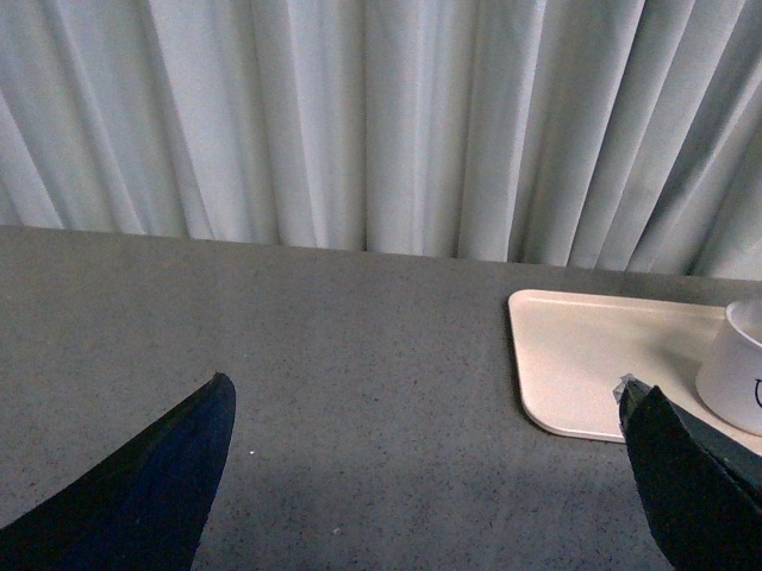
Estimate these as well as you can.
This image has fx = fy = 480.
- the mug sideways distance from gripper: 27 cm to the right
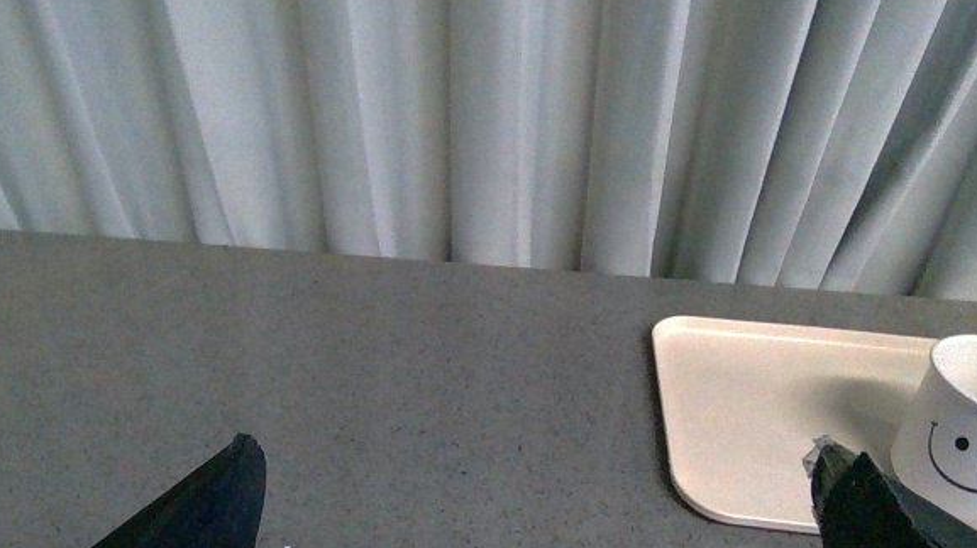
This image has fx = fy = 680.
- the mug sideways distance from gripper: 26 cm to the right
